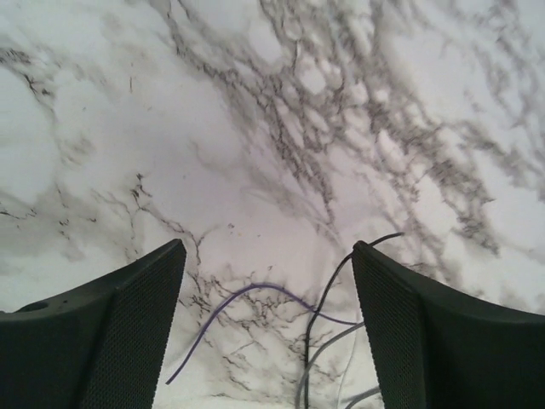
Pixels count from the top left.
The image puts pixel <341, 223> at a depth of 0.252 meters.
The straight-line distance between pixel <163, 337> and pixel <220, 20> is 0.202 meters.
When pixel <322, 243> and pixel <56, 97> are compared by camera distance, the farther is pixel <322, 243>.
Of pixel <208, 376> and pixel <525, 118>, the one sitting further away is pixel <525, 118>.
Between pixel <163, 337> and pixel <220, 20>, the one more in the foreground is pixel <163, 337>.
